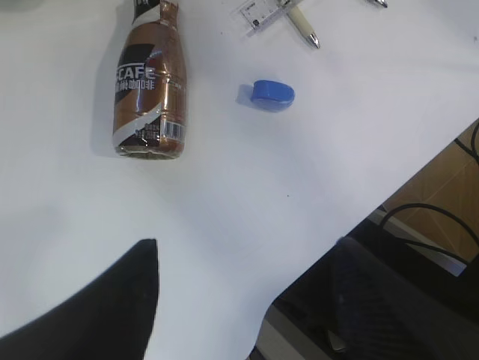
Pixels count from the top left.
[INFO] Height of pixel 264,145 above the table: 0.0 cm.
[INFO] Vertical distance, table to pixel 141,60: 5.5 cm.
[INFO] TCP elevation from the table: 23.3 cm.
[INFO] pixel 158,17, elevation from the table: 4.5 cm.
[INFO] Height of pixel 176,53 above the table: 4.3 cm.
